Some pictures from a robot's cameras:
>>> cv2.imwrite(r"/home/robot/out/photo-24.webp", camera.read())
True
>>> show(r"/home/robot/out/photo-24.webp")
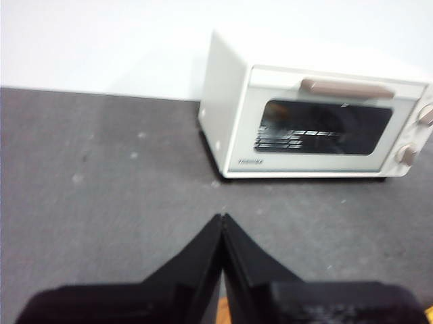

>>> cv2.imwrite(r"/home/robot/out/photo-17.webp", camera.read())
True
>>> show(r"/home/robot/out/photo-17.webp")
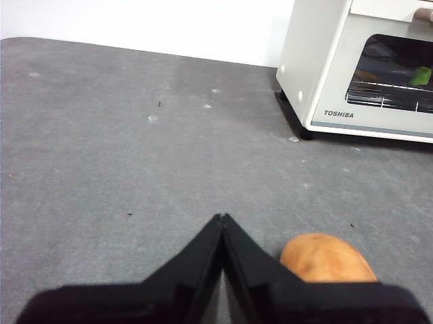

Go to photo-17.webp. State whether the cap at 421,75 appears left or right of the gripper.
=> Right
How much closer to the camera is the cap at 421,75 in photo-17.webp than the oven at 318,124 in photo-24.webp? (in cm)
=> 7.7 centimeters
